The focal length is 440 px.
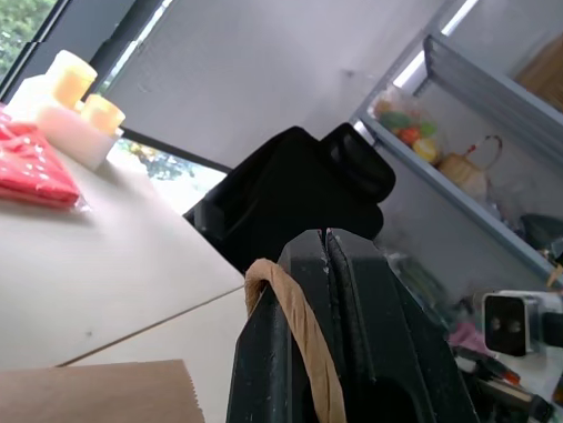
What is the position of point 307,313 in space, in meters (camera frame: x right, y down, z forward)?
(0.004, 0.015, 0.062)

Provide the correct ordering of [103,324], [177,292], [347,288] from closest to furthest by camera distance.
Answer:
[347,288] → [103,324] → [177,292]

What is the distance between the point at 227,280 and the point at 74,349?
34.6cm

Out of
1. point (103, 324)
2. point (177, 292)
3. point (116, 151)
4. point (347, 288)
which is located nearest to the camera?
point (347, 288)

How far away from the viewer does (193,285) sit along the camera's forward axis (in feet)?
1.96

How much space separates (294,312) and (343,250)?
0.02 metres

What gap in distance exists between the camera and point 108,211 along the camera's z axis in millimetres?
596

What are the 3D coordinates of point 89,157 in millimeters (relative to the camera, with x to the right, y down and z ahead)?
(-281, -80, 639)

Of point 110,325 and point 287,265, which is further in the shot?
point 110,325

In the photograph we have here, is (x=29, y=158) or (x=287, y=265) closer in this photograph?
(x=287, y=265)

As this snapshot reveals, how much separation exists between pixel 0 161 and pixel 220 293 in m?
0.33

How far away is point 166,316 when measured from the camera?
19.31 inches

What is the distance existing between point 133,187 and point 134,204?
6.0 cm

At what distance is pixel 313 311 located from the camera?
64 millimetres

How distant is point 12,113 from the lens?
583 mm

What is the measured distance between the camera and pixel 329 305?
6.5 centimetres

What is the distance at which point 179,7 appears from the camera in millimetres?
970

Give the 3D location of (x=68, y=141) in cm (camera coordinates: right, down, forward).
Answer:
(-30.2, -9.9, 61.6)

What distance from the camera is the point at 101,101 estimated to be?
0.65 metres

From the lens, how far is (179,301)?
537 mm

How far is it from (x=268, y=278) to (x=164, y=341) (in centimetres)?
41.8

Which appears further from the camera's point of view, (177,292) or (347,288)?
(177,292)

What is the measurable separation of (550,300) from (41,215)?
492 millimetres
